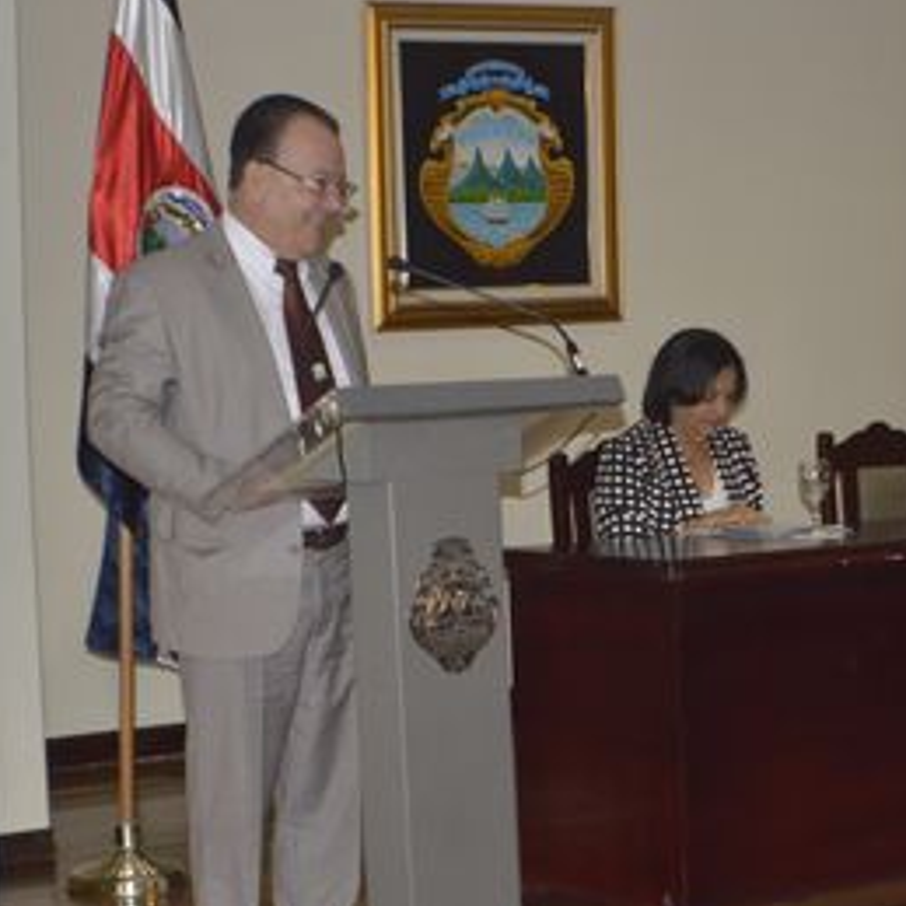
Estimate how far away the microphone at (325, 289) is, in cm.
411.1
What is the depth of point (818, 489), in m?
5.402
